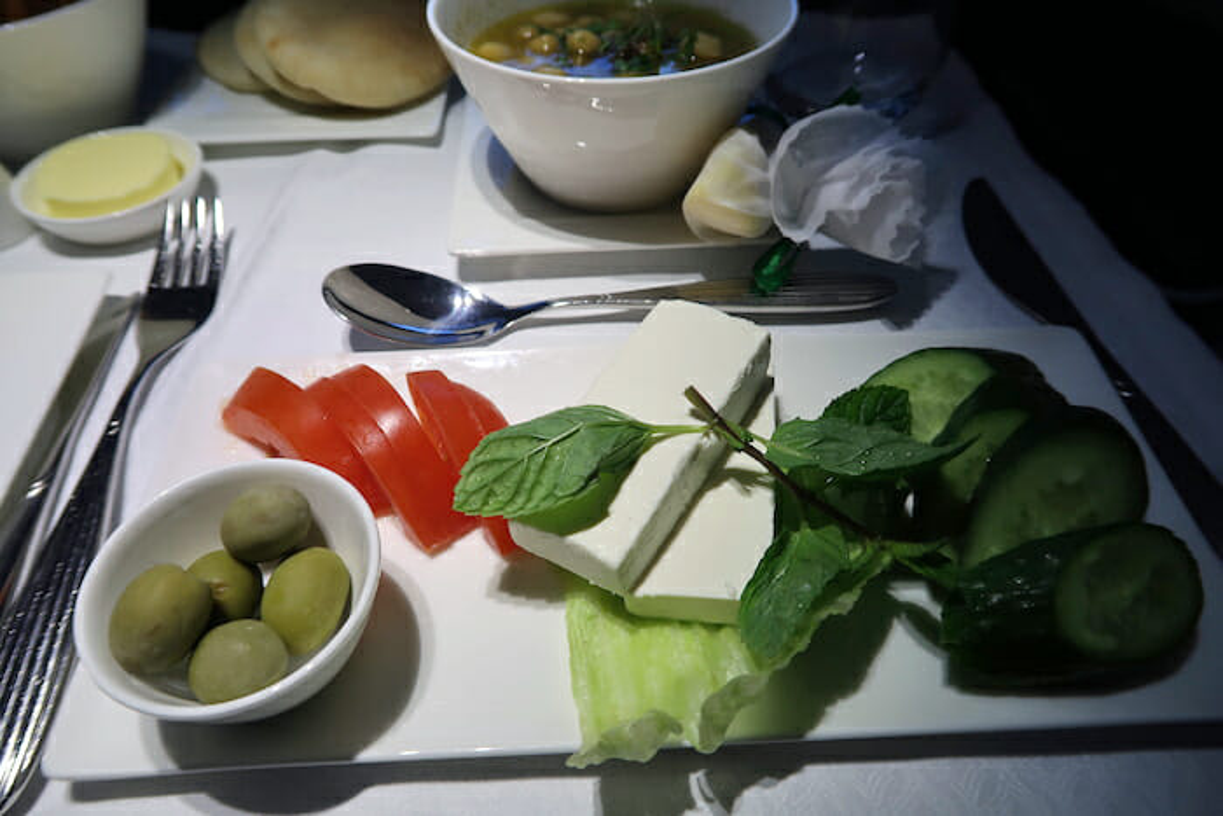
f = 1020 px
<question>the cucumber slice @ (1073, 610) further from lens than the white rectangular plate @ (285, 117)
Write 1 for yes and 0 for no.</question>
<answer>0</answer>
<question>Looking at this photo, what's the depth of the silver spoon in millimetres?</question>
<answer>332</answer>
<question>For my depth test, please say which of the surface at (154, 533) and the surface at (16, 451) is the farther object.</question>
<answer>surface at (16, 451)</answer>
